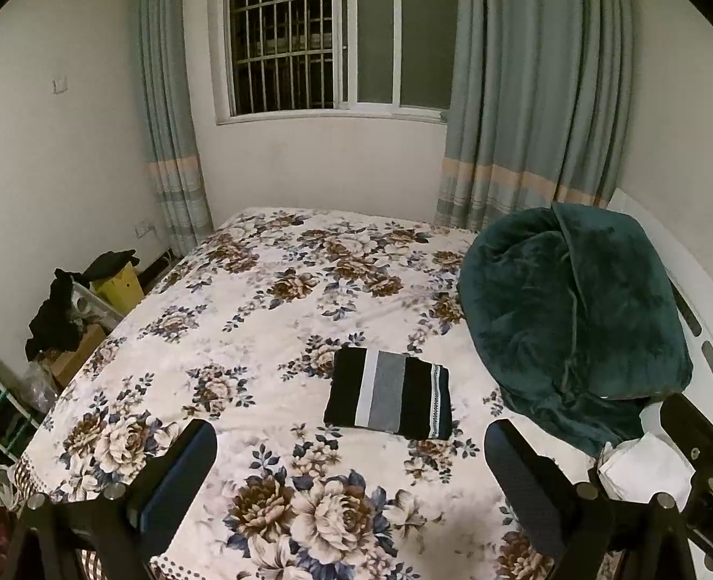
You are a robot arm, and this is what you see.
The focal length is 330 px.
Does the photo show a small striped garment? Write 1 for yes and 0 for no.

1

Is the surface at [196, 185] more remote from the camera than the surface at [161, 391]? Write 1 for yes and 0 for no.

1

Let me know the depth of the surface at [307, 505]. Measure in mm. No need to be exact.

541 mm.

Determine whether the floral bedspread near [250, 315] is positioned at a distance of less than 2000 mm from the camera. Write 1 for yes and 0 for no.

1

